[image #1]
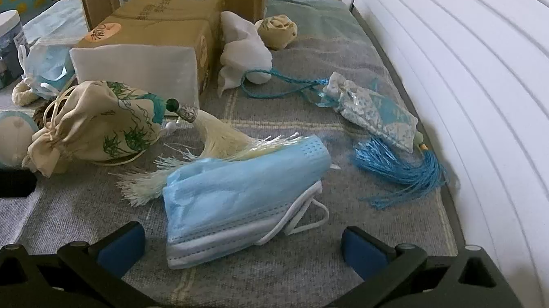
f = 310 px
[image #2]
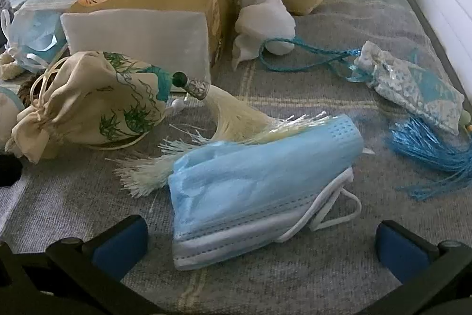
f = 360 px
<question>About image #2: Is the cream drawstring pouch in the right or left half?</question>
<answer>left</answer>
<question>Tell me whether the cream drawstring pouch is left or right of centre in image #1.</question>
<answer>left</answer>
